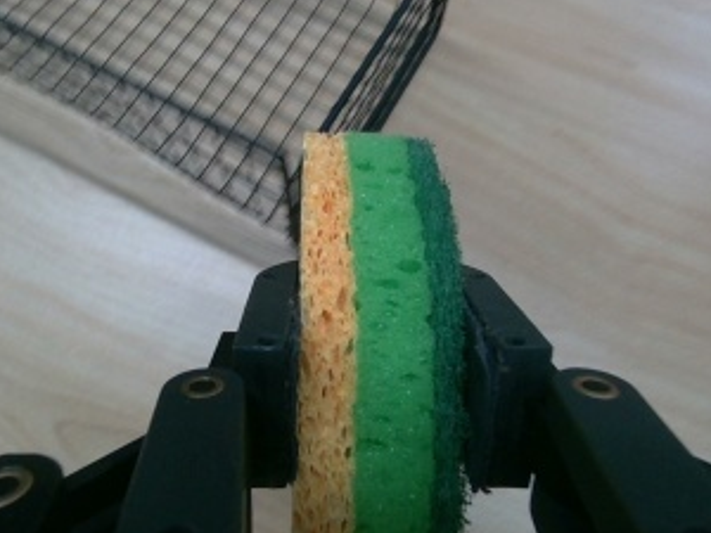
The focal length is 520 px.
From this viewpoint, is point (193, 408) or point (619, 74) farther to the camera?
point (619, 74)

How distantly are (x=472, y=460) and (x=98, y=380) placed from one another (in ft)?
0.57

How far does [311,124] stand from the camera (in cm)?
24.4

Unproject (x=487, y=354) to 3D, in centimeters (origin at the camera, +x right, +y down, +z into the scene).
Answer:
(1.9, 1.3, 7.8)

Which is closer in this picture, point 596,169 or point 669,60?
point 596,169

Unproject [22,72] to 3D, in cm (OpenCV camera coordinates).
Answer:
(-16.6, -9.7, 24.7)

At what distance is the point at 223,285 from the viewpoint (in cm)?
21.7

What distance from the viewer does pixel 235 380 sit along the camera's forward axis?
7.1 cm

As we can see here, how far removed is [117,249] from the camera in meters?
0.22

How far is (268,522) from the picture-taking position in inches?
7.26

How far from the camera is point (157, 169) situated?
0.765 feet

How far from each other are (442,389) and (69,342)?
0.18 meters

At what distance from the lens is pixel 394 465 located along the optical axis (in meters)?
0.07

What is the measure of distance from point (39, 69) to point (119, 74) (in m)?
0.04

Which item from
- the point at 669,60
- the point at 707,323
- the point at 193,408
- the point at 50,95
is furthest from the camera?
the point at 669,60

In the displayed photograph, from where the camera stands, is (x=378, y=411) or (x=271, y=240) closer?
(x=378, y=411)

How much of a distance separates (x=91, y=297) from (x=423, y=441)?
0.607 feet

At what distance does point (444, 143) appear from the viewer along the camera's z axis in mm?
244

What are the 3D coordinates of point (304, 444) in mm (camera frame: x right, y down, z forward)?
(-8, 26, 76)

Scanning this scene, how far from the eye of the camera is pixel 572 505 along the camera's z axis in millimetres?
66

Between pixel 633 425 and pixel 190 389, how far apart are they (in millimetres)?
57

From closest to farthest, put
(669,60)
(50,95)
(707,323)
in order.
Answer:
(707,323) < (50,95) < (669,60)

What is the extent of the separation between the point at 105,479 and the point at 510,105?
0.24 metres
